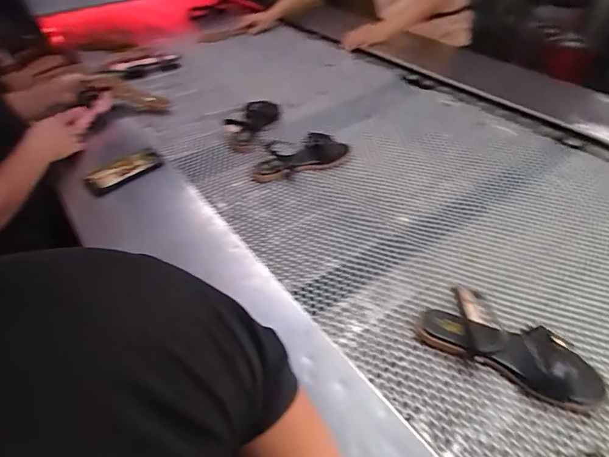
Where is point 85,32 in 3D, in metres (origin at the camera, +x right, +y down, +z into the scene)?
(-0.911, -0.815, 1.707)

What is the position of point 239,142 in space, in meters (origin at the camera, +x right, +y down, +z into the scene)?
(-0.170, -0.225, 1.077)

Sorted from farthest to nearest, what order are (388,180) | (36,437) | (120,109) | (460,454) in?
(120,109)
(388,180)
(460,454)
(36,437)

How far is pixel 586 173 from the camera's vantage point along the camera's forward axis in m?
0.922

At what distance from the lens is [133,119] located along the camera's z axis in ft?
4.032

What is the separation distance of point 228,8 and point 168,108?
47.36 inches

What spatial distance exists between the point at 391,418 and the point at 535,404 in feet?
0.669

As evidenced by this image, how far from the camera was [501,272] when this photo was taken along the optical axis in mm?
722

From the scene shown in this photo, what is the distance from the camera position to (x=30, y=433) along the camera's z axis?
0.219 m

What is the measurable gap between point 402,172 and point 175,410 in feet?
2.548

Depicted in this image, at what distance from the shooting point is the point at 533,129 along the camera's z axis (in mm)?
1056

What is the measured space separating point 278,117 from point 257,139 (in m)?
0.164

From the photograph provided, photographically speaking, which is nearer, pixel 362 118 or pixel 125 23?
pixel 362 118

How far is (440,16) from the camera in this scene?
1.621 m

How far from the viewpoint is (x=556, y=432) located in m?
0.513

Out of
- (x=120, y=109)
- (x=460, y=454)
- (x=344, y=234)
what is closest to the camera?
(x=460, y=454)

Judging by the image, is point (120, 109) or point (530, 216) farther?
point (120, 109)

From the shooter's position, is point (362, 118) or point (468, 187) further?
point (362, 118)

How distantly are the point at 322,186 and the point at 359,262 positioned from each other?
0.240 metres

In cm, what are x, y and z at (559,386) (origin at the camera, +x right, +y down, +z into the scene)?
(32.1, 19.8, 51.6)

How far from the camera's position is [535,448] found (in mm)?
501

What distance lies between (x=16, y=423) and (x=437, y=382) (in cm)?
49.9

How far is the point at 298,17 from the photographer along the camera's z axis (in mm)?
1700
